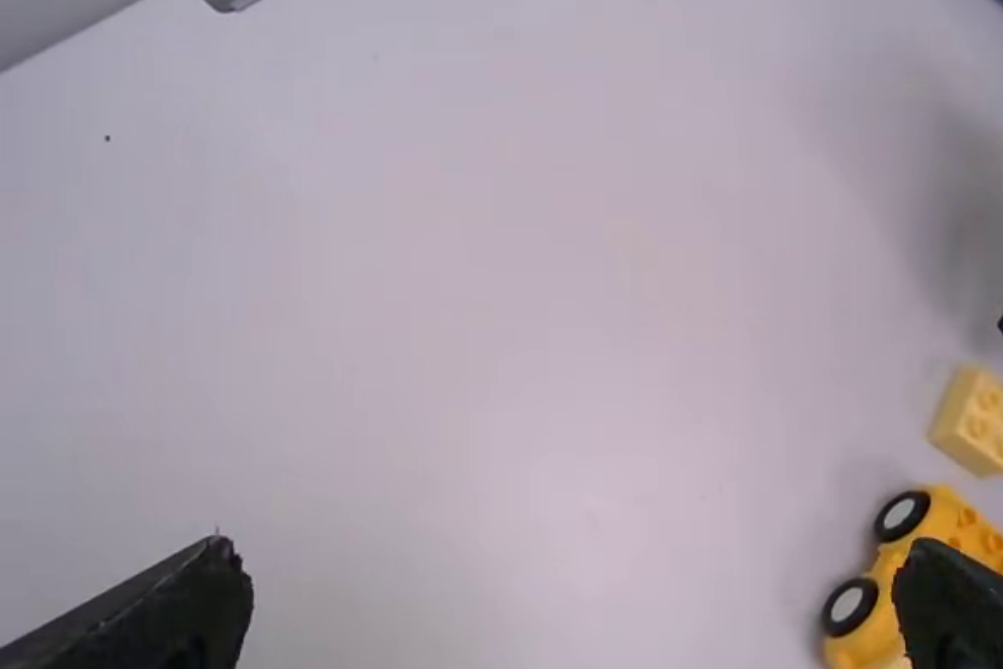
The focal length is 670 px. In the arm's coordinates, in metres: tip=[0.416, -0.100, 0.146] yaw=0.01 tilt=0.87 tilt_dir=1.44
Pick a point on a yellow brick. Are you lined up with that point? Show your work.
Yellow brick: at (981, 426)
Going straight down, the gripper lands at: (494, 601)
Offset right in the image ≈ 0.221 m
Offset up in the image ≈ 0.074 m
Image right, in the arm's axes = (cos(yaw), sin(yaw)) = (cos(0.01), sin(0.01)) = (1.000, 0.010)
Image up, in the arm's axes = (-sin(yaw), cos(yaw)) = (-0.010, 1.000)
Move = offset right * image right + offset up * image up = 0.221 * (1.000, 0.010) + 0.074 * (-0.010, 1.000) = (0.220, 0.076) m
Goal = tip + move = (0.416, -0.100) + (0.220, 0.076) = (0.636, -0.024) m
Distance to move = sqrt(0.220^2 + 0.076^2) = 0.233 m
Lined up (within 0.02 m)? 0.233 >= 0.02, so no
